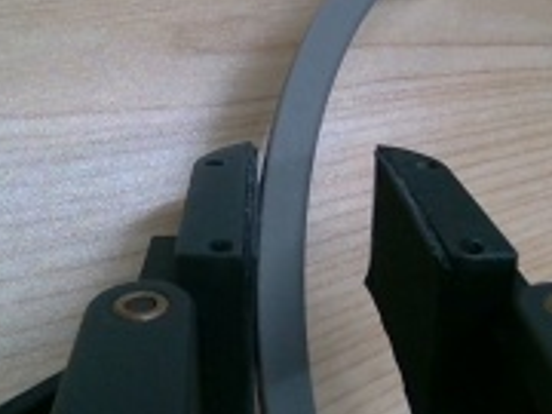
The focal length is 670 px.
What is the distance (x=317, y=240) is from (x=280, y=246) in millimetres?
33

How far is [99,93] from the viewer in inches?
4.37

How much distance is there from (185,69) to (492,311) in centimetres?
7.2

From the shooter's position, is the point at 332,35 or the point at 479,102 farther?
the point at 479,102

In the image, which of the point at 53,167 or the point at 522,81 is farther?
the point at 522,81

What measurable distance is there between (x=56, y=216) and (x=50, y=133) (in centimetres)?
1.4

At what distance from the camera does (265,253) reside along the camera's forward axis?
0.090m

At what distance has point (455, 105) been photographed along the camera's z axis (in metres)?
0.150

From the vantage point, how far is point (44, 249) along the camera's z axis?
100mm

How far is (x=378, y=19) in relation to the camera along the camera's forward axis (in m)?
0.146

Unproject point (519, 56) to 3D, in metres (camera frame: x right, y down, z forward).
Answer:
(0.061, -0.038, 0.166)

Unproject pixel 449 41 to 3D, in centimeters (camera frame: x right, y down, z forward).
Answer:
(4.1, -3.9, 15.5)

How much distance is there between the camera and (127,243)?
107 millimetres

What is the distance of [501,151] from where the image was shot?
15.3 cm

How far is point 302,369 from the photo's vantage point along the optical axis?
8.7cm

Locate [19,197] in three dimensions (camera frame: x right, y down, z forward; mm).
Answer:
(-39, -1, 101)

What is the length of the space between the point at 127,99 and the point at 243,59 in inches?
1.01

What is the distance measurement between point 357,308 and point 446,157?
42 millimetres

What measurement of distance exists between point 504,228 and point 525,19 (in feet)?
0.199

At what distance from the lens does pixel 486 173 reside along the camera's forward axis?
0.489ft
